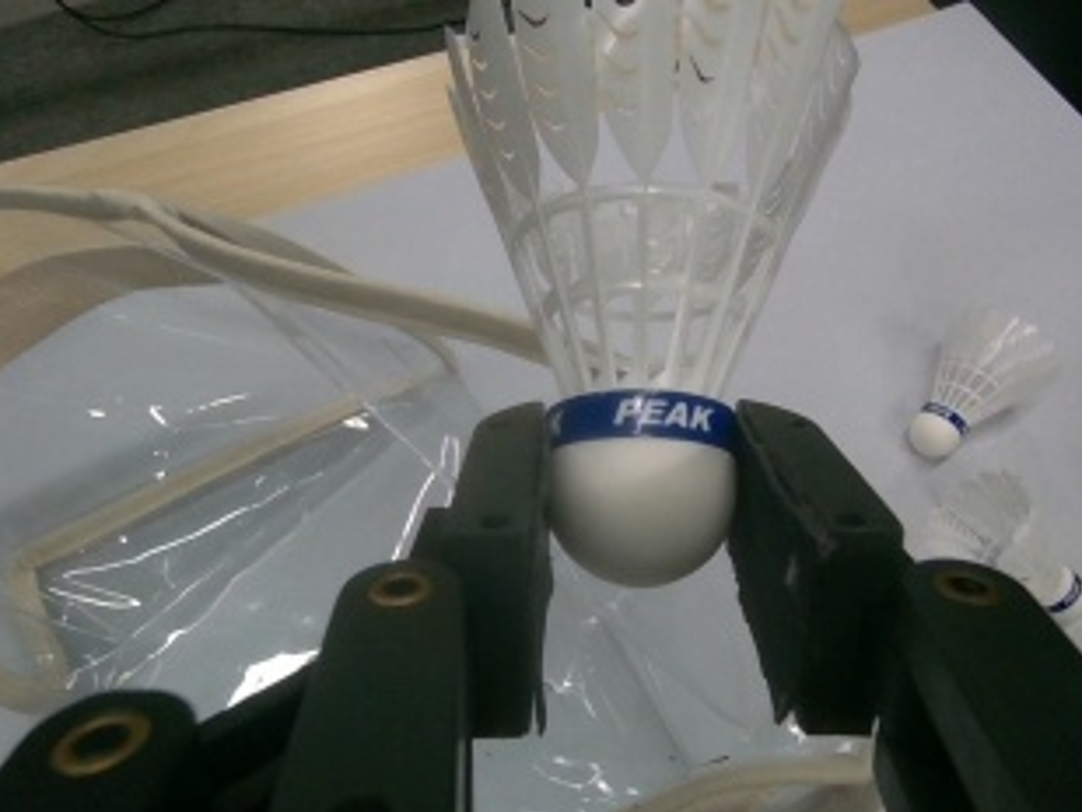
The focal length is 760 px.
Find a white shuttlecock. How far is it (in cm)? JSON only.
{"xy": [996, 358], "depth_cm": 39.5}
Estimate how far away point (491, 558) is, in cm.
7.5
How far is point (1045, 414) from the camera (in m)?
0.442
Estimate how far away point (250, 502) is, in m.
0.337
